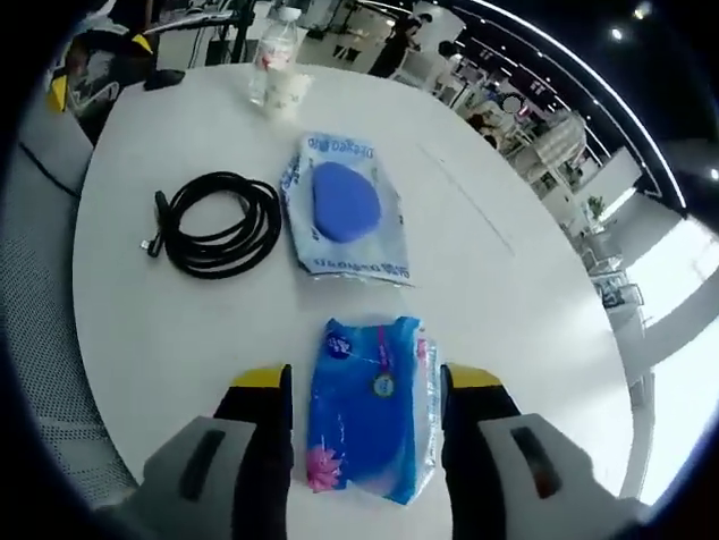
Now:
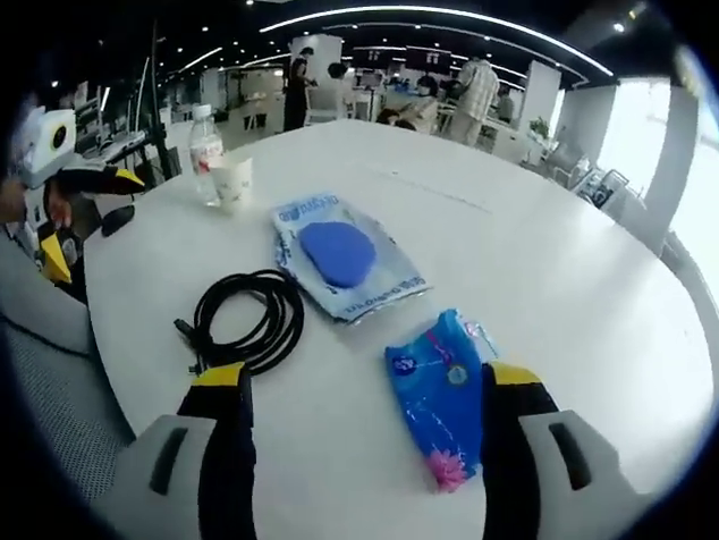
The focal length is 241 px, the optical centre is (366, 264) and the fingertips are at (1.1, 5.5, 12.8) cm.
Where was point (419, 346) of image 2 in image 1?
[364, 335]
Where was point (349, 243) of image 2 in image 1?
[359, 200]
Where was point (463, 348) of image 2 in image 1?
[404, 363]
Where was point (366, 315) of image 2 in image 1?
[329, 275]
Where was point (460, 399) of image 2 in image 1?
[373, 411]
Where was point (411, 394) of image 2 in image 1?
[328, 378]
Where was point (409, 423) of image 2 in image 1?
[312, 407]
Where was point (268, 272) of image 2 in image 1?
[264, 185]
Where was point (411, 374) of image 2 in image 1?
[340, 359]
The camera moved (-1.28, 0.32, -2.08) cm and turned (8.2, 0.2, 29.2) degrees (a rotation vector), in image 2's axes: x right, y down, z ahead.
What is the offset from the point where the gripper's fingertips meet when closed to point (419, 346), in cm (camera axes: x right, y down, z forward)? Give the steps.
Same point in image 1: (364, 335)
Lens distortion: too large to triangulate
Depth: about 18.0 cm
Right of the camera: about 4.2 cm
Down from the camera: about 6.5 cm
From the fingertips = (right, down, depth) - fingertips = (4.2, 6.5, 18.0) - (1.1, 5.5, 12.8) = (3.1, 1.0, 5.2) cm
Between the fingers? no
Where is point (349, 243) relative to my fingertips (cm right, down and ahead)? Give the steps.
Same point in image 1: (359, 200)
Lens distortion: too large to triangulate
Depth: about 27.7 cm
Right of the camera = (x - centre x) * depth / focal length = (349 - 366) * 27.7 / 241 = -2.0 cm
Down from the camera = (y - centre y) * depth / focal length = (243 - 264) * 27.7 / 241 = -2.4 cm
From the fingertips = (right, down, depth) - fingertips = (-2.0, -2.4, 27.7) - (1.1, 5.5, 12.8) = (-3.1, -7.9, 14.9) cm
Between the fingers? no
